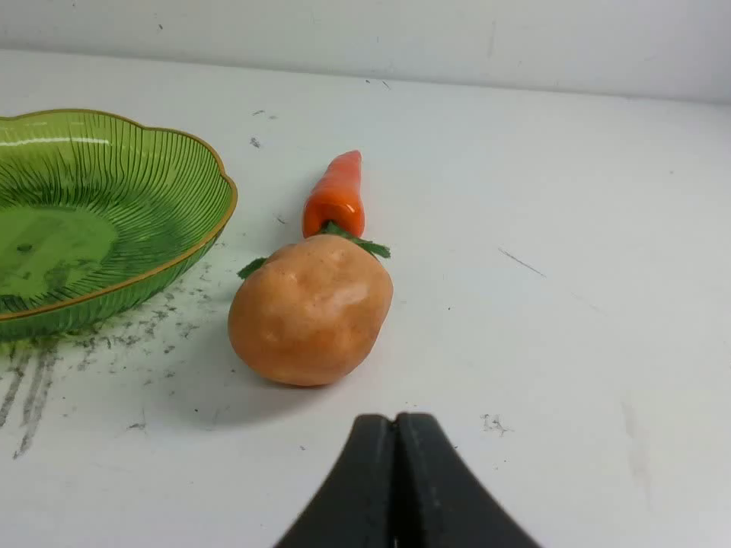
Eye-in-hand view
Between the spot at (272,138) and the spot at (686,104), what's the distance (millimeters)? -> 441
What is the distance between the spot at (437,215) and the spot at (665,28), measured point to point (millimeters)? -> 369
From this vantage point, how far off is the spot at (686,104) (millimeters)? -> 725
what is distance of the spot at (437,215) to the camera
(in millimeters) -> 494
Which lies at a shorter distance from the camera: the spot at (399,55) or the spot at (432,228)? -> spot at (432,228)
How far are the spot at (399,55) and the spot at (152,183) from each other (millimeters)? -> 339
